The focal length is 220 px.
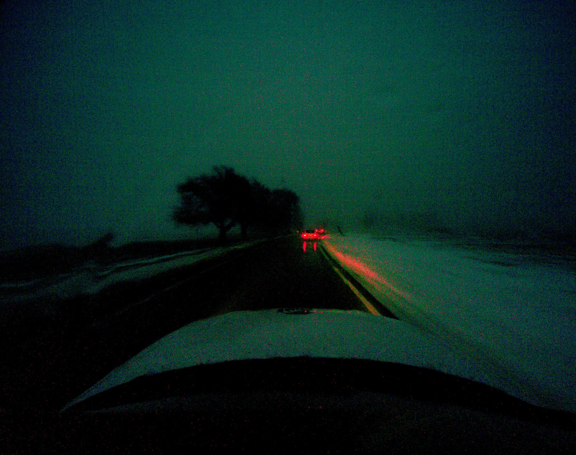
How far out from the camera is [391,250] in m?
14.7

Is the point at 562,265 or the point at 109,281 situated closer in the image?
the point at 109,281

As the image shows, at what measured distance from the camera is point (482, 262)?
9413 mm

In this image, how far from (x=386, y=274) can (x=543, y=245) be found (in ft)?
54.8

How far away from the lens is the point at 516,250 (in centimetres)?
1289

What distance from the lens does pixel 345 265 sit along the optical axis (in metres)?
8.90

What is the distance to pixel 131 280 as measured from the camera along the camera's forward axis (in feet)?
20.8

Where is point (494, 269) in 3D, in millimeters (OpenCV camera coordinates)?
(7313, 1544, 7780)

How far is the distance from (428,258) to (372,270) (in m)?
5.58

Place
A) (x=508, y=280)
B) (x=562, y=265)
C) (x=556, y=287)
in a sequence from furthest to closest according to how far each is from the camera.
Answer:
1. (x=562, y=265)
2. (x=508, y=280)
3. (x=556, y=287)

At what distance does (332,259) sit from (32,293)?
9926 millimetres

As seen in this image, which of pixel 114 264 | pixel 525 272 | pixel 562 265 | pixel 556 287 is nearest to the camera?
pixel 556 287

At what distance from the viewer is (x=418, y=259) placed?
33.6 feet

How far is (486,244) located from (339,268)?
662 inches

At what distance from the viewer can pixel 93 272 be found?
28.0ft

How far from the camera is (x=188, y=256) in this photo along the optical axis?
482 inches

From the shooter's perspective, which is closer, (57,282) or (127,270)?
(57,282)

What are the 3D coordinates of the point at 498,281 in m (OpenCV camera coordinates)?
(5.94, 1.58, 6.21)

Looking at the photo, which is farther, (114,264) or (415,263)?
(114,264)

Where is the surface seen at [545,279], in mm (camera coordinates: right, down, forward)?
(7401, 1547, 6298)

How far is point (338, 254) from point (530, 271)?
24.0 feet

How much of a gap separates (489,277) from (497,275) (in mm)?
539

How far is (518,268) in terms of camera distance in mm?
8050
